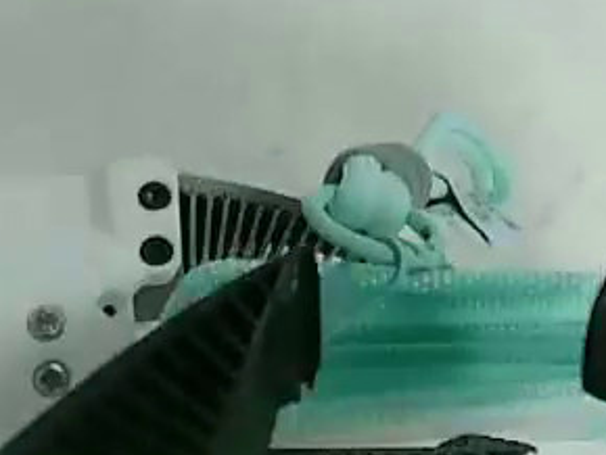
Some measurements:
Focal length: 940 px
**Question:** Tell me how far into the scene point column 255, row 364 sits, measured from the camera.
Options: 3 inches | 5 inches
**Answer:** 5 inches

**Question:** Please report the distance between the lens and point column 285, row 113.
Options: 15 inches | 10 inches | 23 inches | 34 inches
**Answer:** 15 inches

**Question:** So how far away from us is point column 571, row 153 in this picture?
Options: 15 inches | 24 inches
**Answer:** 15 inches

**Question:** What's the z-distance of point column 460, row 44 from the camera?
Options: 27 inches | 8 inches | 15 inches | 49 inches
**Answer:** 15 inches

**Question:** please estimate depth for point column 525, row 86
Options: 15 inches | 29 inches
**Answer:** 15 inches

**Question:** What is the Euclidean distance between point column 285, row 113 and point column 525, row 86?
Options: 4 inches | 6 inches
**Answer:** 4 inches

**Question:** Need depth of point column 563, row 136 from the camera.
Options: 8 inches | 28 inches | 15 inches | 53 inches
**Answer:** 15 inches

**Question:** Check whether the distance from the camera to point column 379, row 120 is below 30 inches.
Options: No | Yes
**Answer:** Yes

